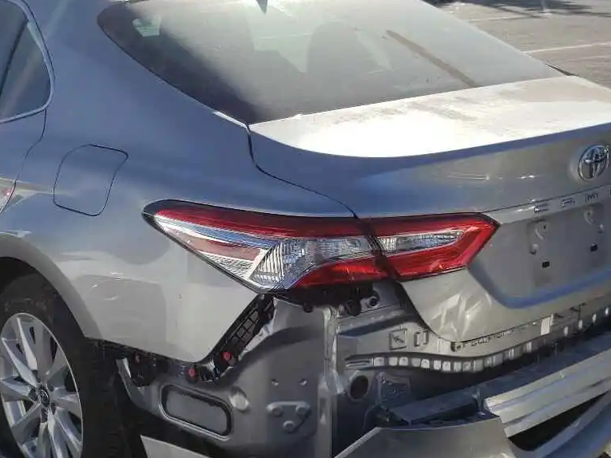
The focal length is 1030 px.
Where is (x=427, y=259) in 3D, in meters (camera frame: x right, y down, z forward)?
(0.28, 0.07, 2.44)

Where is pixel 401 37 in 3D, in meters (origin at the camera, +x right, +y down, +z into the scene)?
(0.32, -0.65, 3.59)

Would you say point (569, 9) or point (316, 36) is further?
point (569, 9)

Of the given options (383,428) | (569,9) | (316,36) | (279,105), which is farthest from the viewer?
(569,9)

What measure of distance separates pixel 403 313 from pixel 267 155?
51cm

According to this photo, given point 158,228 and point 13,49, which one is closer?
point 158,228

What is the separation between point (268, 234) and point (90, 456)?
1.08m

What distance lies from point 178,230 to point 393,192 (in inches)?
21.6

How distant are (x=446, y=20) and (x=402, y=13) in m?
0.24

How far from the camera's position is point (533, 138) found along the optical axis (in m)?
2.72

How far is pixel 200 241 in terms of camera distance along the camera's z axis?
2.53 metres

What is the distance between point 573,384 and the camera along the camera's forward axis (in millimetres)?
2833

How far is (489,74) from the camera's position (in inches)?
137

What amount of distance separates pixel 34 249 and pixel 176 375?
2.15 ft

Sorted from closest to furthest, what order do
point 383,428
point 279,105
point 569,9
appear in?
point 383,428 < point 279,105 < point 569,9

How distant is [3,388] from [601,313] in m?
1.95

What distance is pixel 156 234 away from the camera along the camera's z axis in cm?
264

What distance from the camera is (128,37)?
3.13 metres

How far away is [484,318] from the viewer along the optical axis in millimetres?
2577

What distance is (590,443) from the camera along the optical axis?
294cm

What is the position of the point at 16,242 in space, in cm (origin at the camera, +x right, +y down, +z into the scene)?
(-88, 4, 309)

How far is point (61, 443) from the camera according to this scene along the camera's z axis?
322cm

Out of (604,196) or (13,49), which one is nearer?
(604,196)
